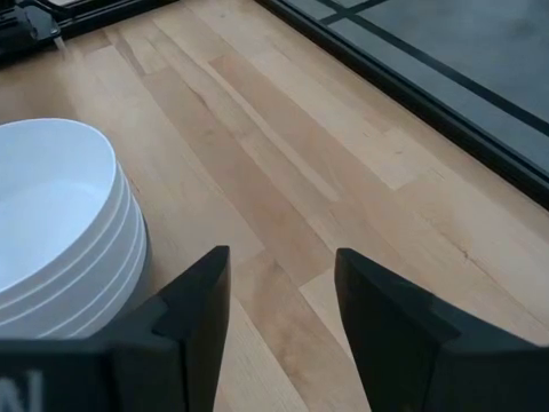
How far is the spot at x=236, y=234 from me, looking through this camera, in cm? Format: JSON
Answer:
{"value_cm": 35.3}
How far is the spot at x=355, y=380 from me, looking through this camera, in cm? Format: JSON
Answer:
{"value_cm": 27.8}
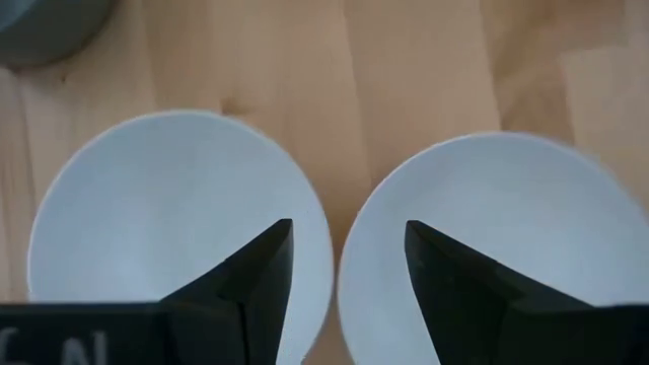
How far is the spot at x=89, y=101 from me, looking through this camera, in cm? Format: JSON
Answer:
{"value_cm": 23.2}
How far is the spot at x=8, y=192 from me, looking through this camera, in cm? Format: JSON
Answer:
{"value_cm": 23.2}
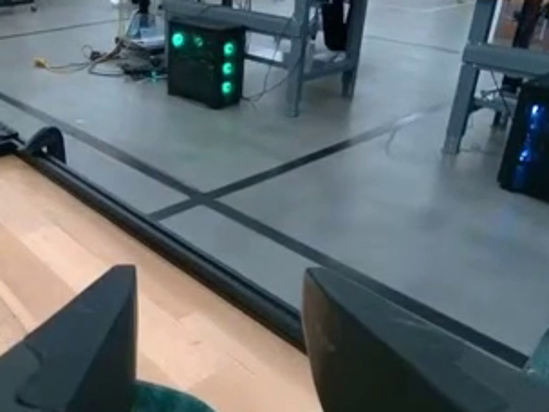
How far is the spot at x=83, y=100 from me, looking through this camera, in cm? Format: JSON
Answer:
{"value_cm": 355.7}
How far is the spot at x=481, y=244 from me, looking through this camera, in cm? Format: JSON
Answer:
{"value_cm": 245.6}
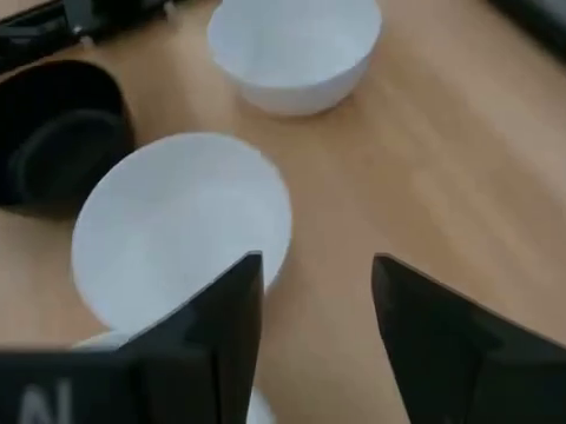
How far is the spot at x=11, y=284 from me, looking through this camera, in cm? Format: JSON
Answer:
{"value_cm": 32.0}
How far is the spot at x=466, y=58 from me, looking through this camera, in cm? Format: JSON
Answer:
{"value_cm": 37.3}
